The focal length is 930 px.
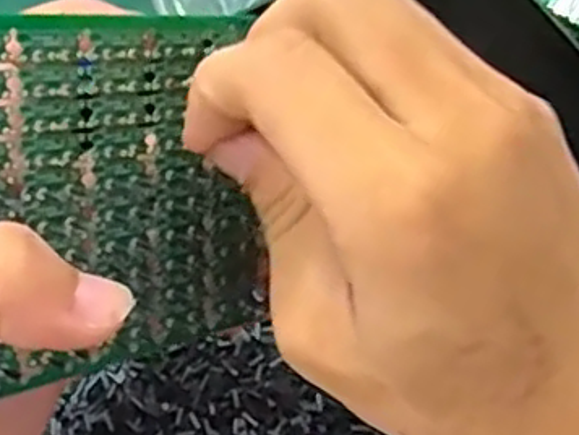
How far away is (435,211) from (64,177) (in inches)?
3.32

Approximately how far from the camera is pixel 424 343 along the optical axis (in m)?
0.18

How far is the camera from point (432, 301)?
0.18m

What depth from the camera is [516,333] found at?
18.7 centimetres

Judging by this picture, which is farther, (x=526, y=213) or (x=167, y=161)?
(x=167, y=161)

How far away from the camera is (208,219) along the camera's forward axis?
0.24 m

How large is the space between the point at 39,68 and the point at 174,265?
0.204 feet

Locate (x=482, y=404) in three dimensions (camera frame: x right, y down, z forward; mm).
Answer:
(40, 38, 195)

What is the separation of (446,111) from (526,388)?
0.06 metres

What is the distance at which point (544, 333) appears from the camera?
0.625ft

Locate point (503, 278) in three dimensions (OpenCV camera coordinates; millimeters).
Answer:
(41, 12, 183)

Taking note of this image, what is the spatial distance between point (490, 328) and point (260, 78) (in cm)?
6.7

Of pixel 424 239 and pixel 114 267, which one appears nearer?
pixel 424 239

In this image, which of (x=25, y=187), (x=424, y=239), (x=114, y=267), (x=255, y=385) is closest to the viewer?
(x=424, y=239)

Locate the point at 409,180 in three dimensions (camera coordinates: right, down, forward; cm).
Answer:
(2.2, -0.7, 17.3)

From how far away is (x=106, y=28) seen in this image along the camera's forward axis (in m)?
0.21

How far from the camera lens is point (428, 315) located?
181mm

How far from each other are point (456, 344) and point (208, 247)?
3.13 inches

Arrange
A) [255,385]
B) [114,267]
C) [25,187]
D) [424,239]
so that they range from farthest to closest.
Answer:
[255,385] → [114,267] → [25,187] → [424,239]

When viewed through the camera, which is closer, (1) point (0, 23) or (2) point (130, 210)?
(1) point (0, 23)

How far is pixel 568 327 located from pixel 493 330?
18 mm

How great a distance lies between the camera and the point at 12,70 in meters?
0.19

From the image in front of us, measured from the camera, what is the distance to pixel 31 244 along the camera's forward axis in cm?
17.8
